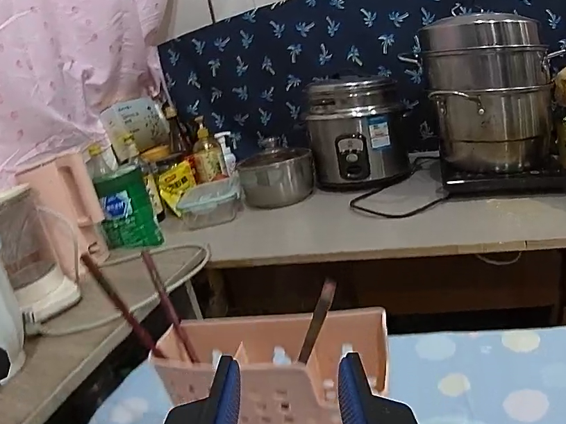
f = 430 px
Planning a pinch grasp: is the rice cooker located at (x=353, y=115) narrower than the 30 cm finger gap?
Yep

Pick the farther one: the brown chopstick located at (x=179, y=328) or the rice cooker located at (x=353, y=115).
The rice cooker

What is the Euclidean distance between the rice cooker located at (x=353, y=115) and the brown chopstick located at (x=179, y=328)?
704 mm

